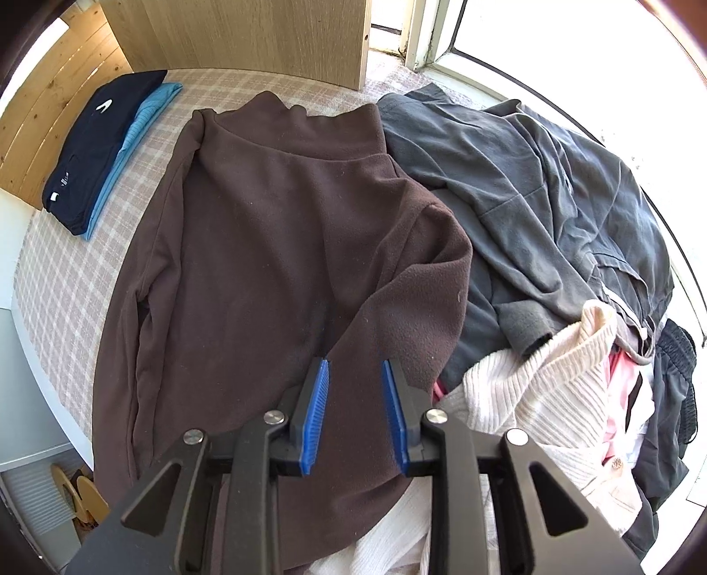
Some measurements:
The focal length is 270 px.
Of the spot at (505, 176) and the spot at (425, 449), the more distant from the viewpoint is the spot at (505, 176).
The camera sees the spot at (197, 197) at a depth of 0.19 m.
In this image, the depth of the spot at (498, 333) is roughly 0.16 m.
From the viewpoint of this photo, the spot at (493, 222) is 0.16 m away.
From the lens, the spot at (229, 424) is about 0.16 m away.
From the lens, the spot at (284, 184) is about 0.18 m away.
